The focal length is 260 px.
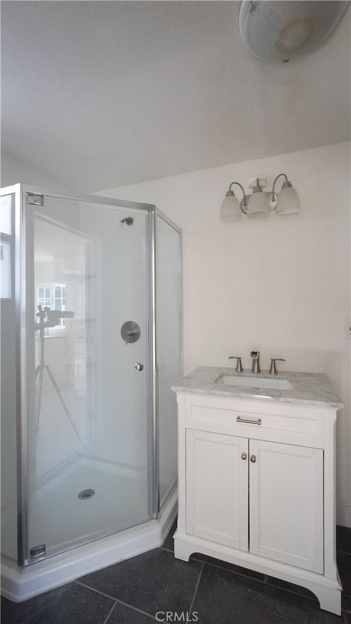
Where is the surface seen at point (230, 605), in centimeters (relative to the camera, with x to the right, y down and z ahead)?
(24, 130, 114)

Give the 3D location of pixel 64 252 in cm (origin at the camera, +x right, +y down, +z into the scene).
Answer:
(-73, -39, 170)

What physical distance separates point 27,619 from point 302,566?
3.93ft

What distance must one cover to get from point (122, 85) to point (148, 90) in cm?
12

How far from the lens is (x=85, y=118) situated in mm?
1435

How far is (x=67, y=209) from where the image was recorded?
4.87ft

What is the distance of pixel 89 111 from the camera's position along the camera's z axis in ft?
4.53

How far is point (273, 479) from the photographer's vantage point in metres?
1.21

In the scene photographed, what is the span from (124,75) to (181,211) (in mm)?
963

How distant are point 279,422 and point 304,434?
0.11 metres

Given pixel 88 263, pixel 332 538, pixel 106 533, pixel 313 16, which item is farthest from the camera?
pixel 88 263

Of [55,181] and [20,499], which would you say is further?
[55,181]

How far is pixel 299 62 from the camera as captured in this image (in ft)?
3.51

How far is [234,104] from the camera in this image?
1.31 metres

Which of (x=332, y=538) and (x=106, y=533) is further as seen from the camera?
(x=106, y=533)

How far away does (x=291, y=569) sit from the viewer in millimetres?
1166

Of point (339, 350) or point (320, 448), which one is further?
point (339, 350)

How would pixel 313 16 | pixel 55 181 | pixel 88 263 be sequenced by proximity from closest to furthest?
pixel 313 16 < pixel 88 263 < pixel 55 181

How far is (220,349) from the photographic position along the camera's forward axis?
75.2 inches

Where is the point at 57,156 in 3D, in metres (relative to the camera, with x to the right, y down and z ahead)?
(-0.83, -1.09, 1.80)

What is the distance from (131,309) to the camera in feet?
5.73

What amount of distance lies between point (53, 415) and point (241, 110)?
2110 mm

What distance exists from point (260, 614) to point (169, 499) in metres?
0.71
